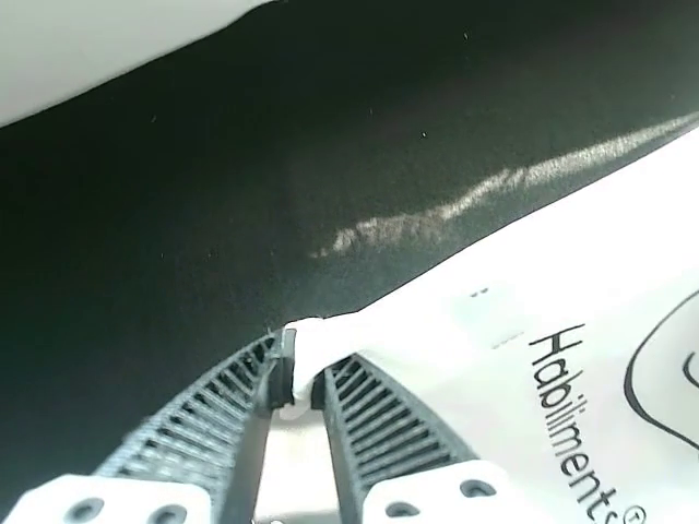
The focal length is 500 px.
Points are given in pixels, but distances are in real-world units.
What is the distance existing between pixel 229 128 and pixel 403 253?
0.459 feet

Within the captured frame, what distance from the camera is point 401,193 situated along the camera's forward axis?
0.278 meters

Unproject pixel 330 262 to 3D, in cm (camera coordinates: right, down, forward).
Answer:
(-0.4, 0.5, 28.4)

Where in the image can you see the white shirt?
(568, 284)

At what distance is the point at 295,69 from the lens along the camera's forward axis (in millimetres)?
308

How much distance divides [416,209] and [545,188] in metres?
0.066

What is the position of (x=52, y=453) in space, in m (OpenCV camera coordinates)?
(-0.181, 0.127, 0.317)

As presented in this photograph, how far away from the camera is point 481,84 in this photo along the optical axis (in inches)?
10.79

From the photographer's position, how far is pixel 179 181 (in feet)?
1.060

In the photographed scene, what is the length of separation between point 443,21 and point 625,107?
4.26 inches

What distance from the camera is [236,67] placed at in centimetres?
32.1

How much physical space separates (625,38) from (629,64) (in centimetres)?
1.5

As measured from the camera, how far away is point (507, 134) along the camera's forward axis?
0.873ft

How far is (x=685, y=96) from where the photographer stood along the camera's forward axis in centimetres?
24.2

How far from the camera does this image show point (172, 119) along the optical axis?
0.330m
